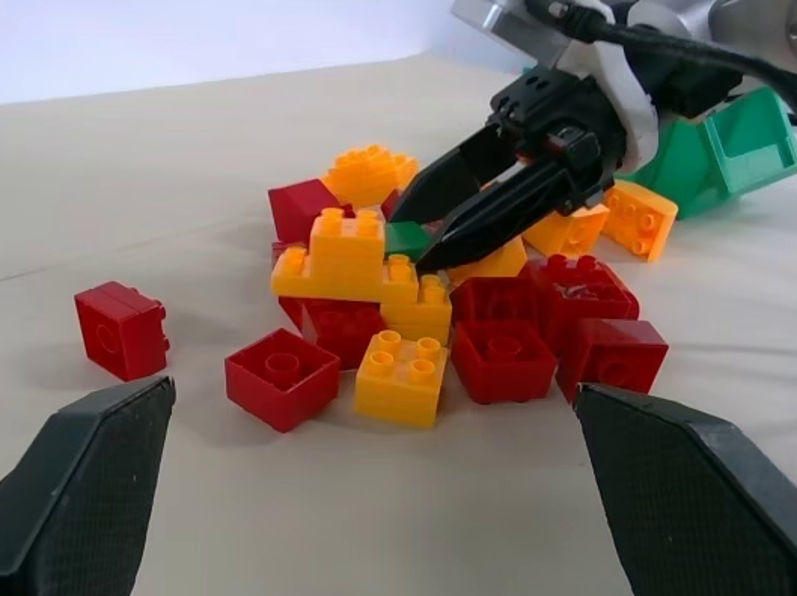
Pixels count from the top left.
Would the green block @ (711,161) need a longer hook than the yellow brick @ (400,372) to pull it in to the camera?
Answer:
yes
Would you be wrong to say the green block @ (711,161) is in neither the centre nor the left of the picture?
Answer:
no
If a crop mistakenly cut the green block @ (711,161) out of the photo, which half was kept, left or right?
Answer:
left
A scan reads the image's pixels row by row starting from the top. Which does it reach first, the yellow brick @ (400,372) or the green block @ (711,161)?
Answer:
the green block
